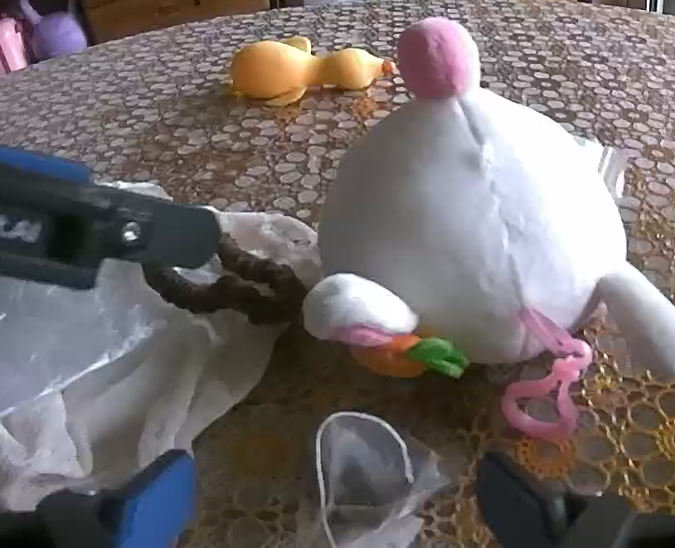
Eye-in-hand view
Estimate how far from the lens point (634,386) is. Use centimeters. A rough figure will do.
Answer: 20 centimetres
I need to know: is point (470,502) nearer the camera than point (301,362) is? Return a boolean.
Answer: True
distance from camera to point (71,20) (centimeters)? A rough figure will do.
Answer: 148 centimetres
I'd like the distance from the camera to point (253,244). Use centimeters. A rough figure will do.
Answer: 28 centimetres
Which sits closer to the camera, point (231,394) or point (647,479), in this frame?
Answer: Point (647,479)
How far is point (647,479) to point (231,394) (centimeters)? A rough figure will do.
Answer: 14 centimetres
